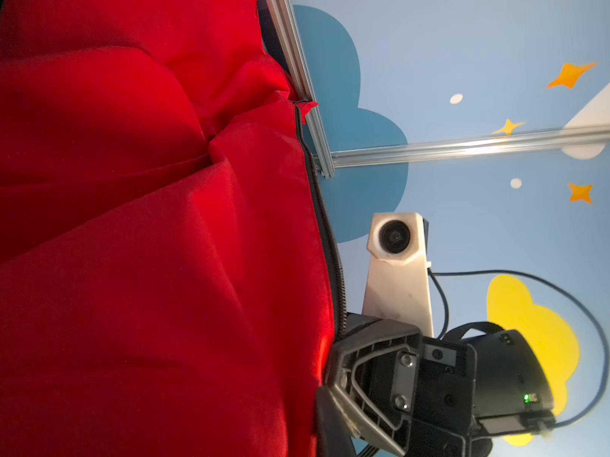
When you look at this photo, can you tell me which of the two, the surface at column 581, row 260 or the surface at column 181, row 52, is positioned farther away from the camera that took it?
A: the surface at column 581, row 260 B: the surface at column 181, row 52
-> A
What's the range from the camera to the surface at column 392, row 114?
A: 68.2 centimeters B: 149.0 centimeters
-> A
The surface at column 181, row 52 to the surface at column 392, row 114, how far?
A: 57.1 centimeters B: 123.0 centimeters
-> A
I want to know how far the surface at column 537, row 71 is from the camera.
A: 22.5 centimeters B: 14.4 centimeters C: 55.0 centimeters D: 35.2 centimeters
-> C
